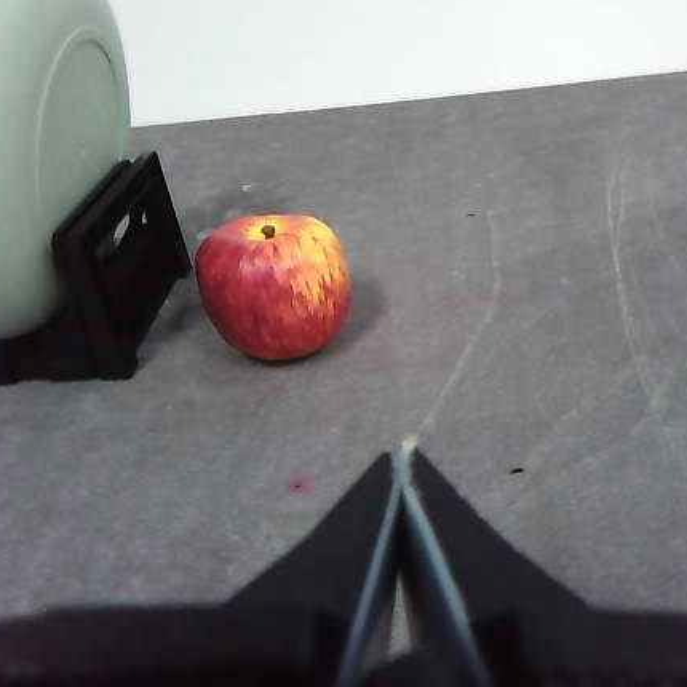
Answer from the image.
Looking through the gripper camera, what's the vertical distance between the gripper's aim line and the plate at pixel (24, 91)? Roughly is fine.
2 in up
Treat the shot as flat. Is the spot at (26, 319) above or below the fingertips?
above
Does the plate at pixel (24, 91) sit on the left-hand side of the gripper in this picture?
yes
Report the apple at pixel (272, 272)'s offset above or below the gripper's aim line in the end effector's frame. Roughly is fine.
1 in down
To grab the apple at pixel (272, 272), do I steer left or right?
left
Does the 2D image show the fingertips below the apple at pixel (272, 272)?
yes
